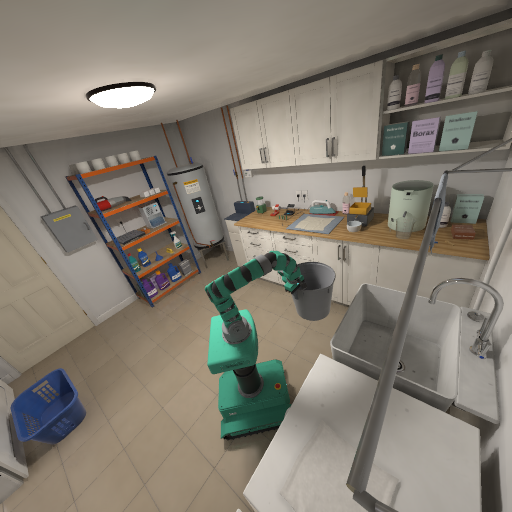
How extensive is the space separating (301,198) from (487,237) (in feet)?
5.376

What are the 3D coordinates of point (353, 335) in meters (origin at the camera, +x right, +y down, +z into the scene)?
(0.631, 0.515, 1.434)

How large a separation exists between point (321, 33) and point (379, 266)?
1.600 meters

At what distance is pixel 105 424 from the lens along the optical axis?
1.842 m

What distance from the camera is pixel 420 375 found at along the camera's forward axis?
3.933 feet

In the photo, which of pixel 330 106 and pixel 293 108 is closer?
pixel 330 106

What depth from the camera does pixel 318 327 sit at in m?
2.266

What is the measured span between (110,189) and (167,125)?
4.148ft

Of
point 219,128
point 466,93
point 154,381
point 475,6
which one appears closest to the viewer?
point 475,6

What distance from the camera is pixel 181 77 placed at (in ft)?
3.800

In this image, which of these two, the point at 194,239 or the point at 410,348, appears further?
the point at 194,239

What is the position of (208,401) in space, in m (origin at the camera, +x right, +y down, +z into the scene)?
(-0.395, 1.210, 1.842)

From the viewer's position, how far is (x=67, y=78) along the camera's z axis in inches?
33.31

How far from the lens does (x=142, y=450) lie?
1.630m

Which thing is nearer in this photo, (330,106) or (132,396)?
(330,106)

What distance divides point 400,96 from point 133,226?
127.38 inches

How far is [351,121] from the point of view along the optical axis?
1.733 meters

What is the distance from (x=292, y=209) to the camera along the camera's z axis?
2772 millimetres

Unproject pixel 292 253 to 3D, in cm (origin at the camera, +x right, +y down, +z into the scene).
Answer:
(40.2, -2.8, 244.0)

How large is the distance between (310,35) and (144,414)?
8.916 feet

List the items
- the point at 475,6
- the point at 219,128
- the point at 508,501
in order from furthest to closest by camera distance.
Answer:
the point at 219,128 > the point at 475,6 > the point at 508,501

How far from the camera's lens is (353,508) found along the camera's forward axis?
2.136 feet

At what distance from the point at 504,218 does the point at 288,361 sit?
1.788 metres
